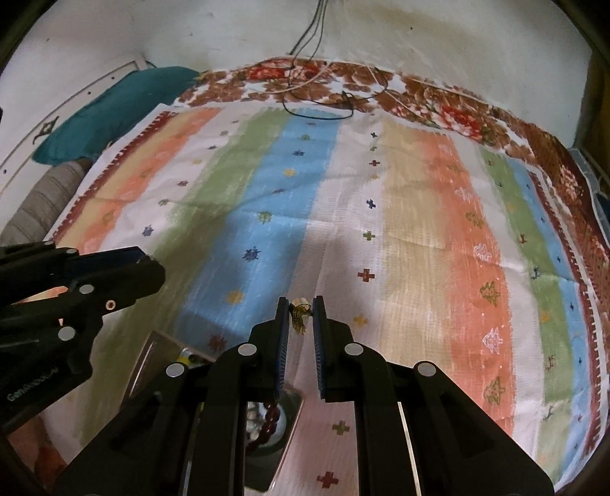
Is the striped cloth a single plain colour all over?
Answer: No, it has stripes in several colours, including blue, green, orange and white.
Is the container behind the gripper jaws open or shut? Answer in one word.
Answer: Open
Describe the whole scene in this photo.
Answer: Black gripper jaws hold a small gold-coloured item above a bed or similar surface covered with a striped, patterned cloth. A container with beads and other small things sits partly hidden behind the gripper. A teal cushion, a brown floral fabric and some dark cables are near the pale wall at the back.
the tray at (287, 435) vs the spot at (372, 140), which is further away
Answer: The spot at (372, 140).
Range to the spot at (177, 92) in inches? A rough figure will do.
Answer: 25 inches.
